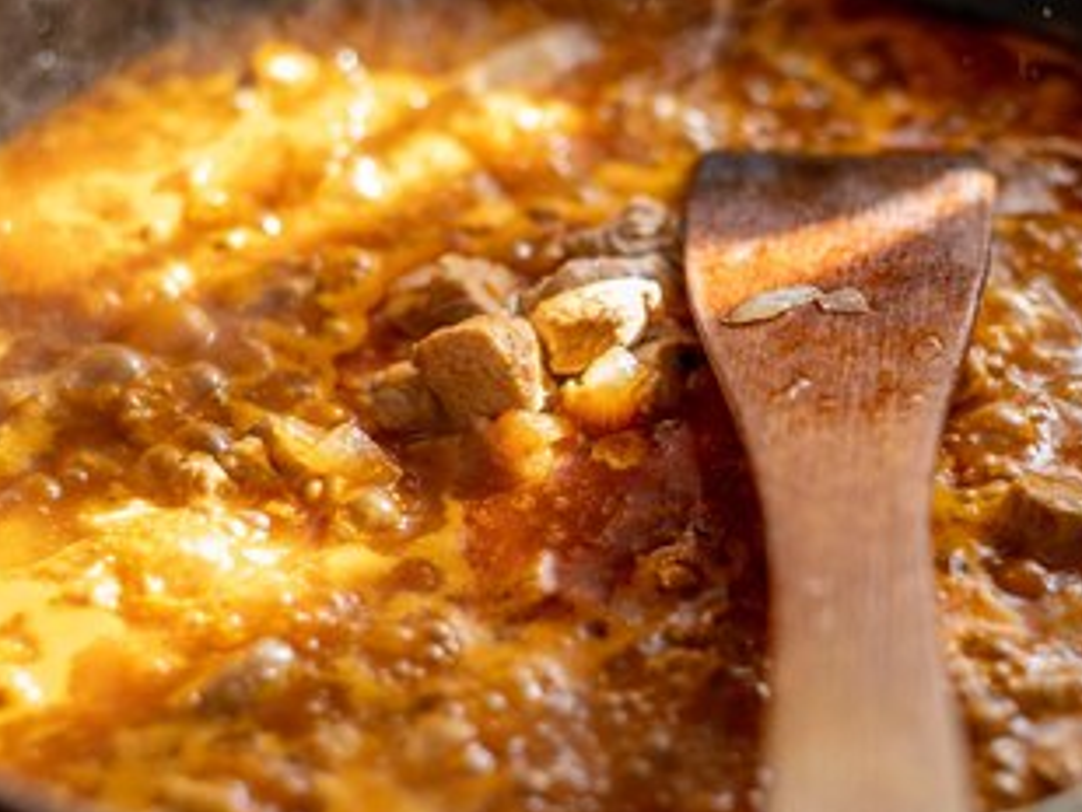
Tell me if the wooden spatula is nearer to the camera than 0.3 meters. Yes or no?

No.

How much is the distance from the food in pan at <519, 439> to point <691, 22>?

0.171 meters.

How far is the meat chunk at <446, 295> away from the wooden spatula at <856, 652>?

0.159 meters.

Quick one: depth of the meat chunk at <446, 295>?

0.611 meters.

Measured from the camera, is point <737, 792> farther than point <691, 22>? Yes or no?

No.

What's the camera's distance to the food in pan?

0.581 meters.

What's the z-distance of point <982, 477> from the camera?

0.582 meters.

